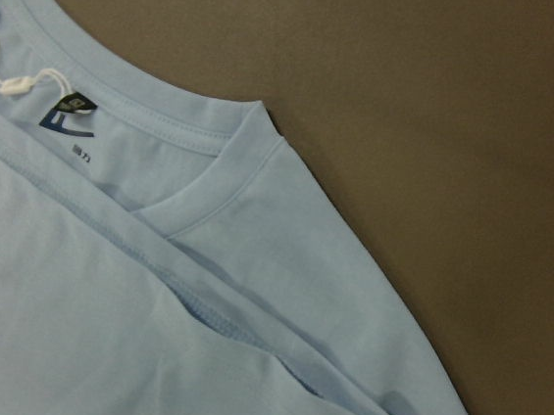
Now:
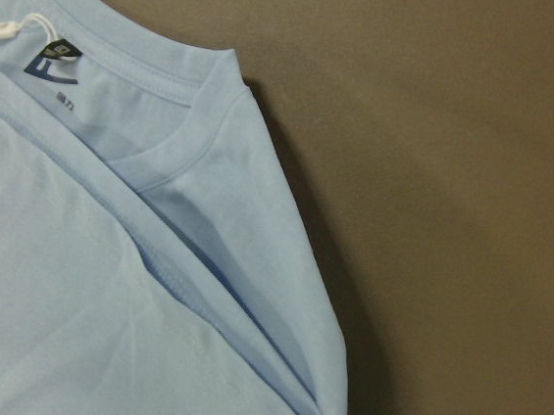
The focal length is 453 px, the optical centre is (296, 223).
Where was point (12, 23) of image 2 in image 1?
[26, 79]
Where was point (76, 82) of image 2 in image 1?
[93, 135]
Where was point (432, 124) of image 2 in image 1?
[455, 165]
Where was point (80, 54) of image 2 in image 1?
[96, 107]
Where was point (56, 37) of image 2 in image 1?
[70, 91]
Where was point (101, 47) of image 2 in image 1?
[117, 100]
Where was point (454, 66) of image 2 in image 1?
[473, 107]
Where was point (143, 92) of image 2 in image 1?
[163, 143]
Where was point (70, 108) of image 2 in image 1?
[86, 160]
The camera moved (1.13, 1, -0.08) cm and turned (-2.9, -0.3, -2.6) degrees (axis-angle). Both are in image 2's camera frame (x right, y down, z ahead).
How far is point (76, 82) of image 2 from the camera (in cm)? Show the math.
Match in image 1: (93, 135)
Lens distortion: small
Without the rotation = (93, 135) rotated by (2.9, 0.3, 2.6) degrees = (98, 102)
Parallax in x = 98 - 76 = 22 px
Pixels from centre = 98 - 296 = -198 px
Depth = (focal length × move right - pixels from centre × move ahead) / parallax = (453 × 1.13 - (-198) × (-0.08)) / 22 = (511.89 - 15.84) / 22 = 496.05 / 22 = 22.5 cm
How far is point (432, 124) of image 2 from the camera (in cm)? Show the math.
Match in image 1: (455, 165)
Lens distortion: small
Without the rotation = (455, 165) rotated by (2.9, 0.3, 2.6) degrees = (462, 149)
Parallax in x = 462 - 432 = 30 px
Pixels from centre = 462 - 296 = 166 px
Depth = (focal length × move right - pixels from centre × move ahead) / parallax = (453 × 1.13 - 166 × (-0.08)) / 30 = (511.89 - (-13.28)) / 30 = 525.17 / 30 = 17.5 cm
